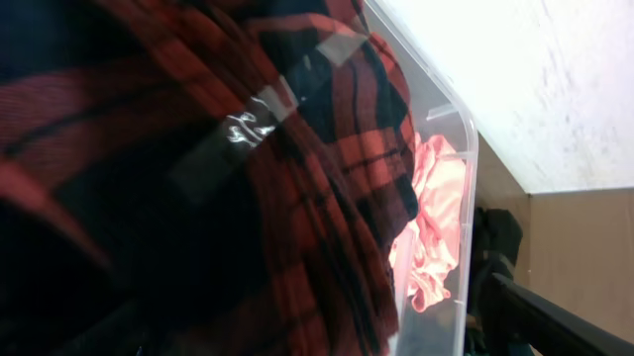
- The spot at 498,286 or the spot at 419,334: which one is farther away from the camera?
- The spot at 419,334 lies farther out.
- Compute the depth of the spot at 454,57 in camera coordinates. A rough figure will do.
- Roughly 48 cm.
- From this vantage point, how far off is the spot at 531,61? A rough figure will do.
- Roughly 45 cm from the viewpoint.
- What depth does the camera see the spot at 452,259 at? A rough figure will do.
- Depth: 40 cm.
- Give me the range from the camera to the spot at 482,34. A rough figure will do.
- Roughly 43 cm.
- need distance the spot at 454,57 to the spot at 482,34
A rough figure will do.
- Roughly 5 cm.
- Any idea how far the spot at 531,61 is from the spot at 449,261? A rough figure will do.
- About 31 cm.
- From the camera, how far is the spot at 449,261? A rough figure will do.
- Looks like 40 cm.
